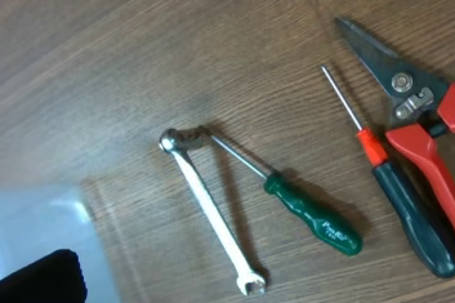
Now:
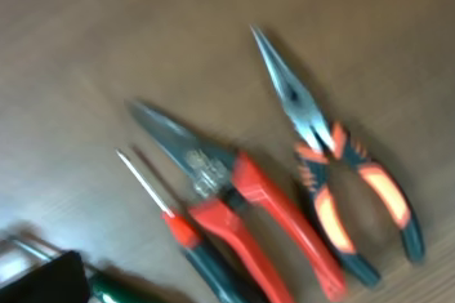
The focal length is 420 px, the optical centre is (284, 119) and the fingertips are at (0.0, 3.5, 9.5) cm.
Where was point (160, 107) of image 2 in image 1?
[368, 27]
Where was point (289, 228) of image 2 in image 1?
out of view
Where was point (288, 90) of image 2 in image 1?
out of view
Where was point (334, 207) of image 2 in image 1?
out of view
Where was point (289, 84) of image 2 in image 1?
out of view
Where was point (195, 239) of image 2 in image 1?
[388, 162]
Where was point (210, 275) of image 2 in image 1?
[399, 200]
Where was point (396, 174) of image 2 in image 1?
out of view
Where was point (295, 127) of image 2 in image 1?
out of view
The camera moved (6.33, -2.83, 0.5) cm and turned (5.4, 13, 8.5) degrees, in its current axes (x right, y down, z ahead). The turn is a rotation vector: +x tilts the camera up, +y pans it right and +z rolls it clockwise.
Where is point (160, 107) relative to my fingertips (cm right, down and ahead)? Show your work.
In image 1: (368, 27)
Lens distortion: small
Without the rotation = (368, 27) rotated by (-5.4, -13, -8.5) degrees = (260, 65)
Shift in x = 260 − 160 = 100 px
Pixels from centre = 260 − 284 = -24 px
Depth = (focal length × move right − pixels from centre × move ahead) / shift = (420 × 6.33 − (-24) × 0.5) / 100 = (2658.6 − (-12)) / 100 = 2670.6 / 100 = 26.7 cm
Right of the camera = (x − centre x) × depth / focal length = (160 − 284) × 26.7 / 420 = -7.9 cm
Down from the camera = (y − centre y) × depth / focal length = (107 − 119) × 26.7 / 420 = -0.8 cm
Offset = (right, down, depth) − fingertips = (-7.9, -0.8, 26.7) − (0.0, 3.5, 9.5) = (-7.9, -4.3, 17.2) cm
Would the fingertips close on that exact spot? no
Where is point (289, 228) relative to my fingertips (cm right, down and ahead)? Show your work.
In image 1: out of view, so can't triangulate
Depth by eye ≈ 24.4 cm
Right of the camera = (x − centre x) × depth / focal length = (289 − 284) × 24.4 / 420 = 0.3 cm
Down from the camera = (y − centre y) × depth / focal length = (228 − 119) × 24.4 / 420 = 6.3 cm
Offset = (right, down, depth) − fingertips = (0.3, 6.3, 24.4) − (0.0, 3.5, 9.5) = (0.3, 2.8, 14.9) cm
Would the fingertips close on that exact spot? no
